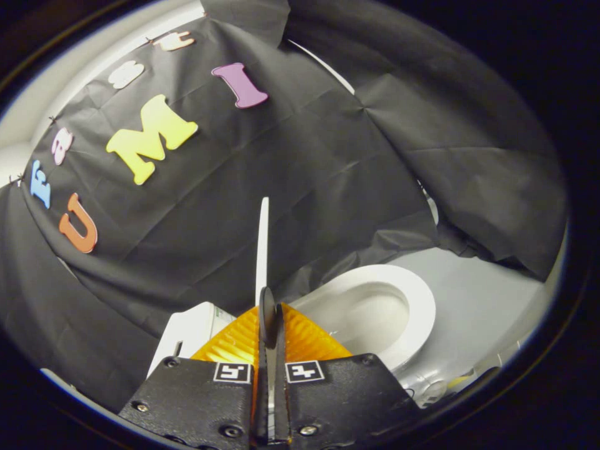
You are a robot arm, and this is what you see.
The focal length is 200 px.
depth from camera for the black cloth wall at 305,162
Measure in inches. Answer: Roughly 35.6 in from the viewpoint.
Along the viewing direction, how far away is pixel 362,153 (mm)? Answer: Depth: 885 mm.
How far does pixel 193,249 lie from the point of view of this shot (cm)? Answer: I'd estimate 87.9 cm.
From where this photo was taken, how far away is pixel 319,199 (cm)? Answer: Looks like 100.6 cm.
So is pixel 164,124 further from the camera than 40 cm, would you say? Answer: Yep
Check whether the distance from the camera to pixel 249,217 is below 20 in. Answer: Nope
